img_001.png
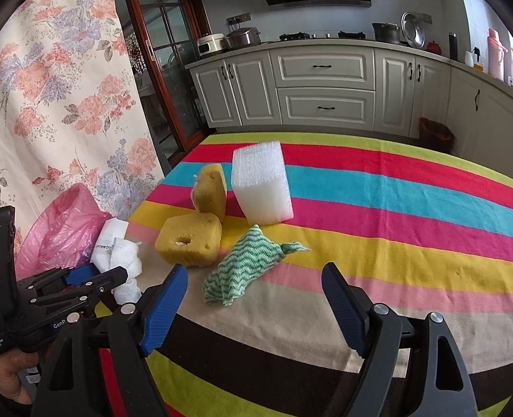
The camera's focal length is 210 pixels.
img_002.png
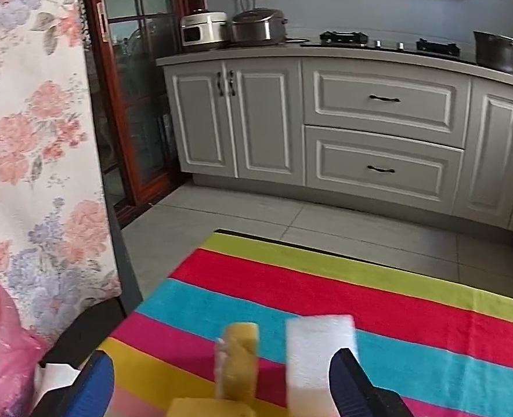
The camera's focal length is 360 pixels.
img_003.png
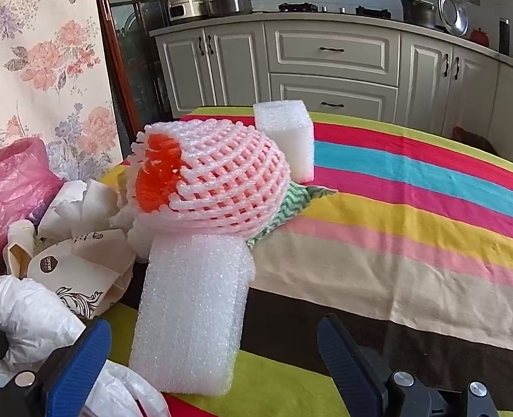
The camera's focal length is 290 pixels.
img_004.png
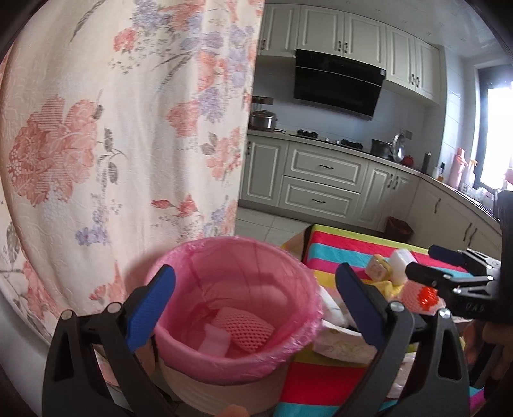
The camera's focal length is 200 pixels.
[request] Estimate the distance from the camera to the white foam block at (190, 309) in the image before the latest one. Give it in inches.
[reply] 5.2 in.
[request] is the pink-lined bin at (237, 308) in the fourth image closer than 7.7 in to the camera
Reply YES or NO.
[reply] NO.
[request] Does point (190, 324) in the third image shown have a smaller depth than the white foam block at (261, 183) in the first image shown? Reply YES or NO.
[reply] YES.
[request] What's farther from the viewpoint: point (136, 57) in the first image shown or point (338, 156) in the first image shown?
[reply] Point (136, 57) in the first image shown.
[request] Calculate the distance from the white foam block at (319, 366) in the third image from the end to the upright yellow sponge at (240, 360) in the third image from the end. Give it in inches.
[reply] 2.5 in.
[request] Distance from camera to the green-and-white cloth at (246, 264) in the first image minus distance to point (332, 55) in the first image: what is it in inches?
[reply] -35.8 in.
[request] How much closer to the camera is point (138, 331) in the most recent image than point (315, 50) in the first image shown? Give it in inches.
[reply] 40.4 in.
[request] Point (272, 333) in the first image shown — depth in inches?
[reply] 5.8 in.
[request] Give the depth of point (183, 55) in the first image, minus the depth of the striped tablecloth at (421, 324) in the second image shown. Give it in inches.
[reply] 50.9 in.
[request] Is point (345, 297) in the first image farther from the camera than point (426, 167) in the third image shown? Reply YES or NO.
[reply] NO.
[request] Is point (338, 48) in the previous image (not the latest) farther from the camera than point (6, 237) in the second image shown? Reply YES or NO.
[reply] YES.
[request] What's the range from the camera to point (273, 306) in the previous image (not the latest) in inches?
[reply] 7.1 in.
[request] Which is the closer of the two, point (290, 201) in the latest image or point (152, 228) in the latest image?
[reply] Point (152, 228) in the latest image.
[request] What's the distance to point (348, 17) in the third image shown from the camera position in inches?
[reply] 48.2 in.
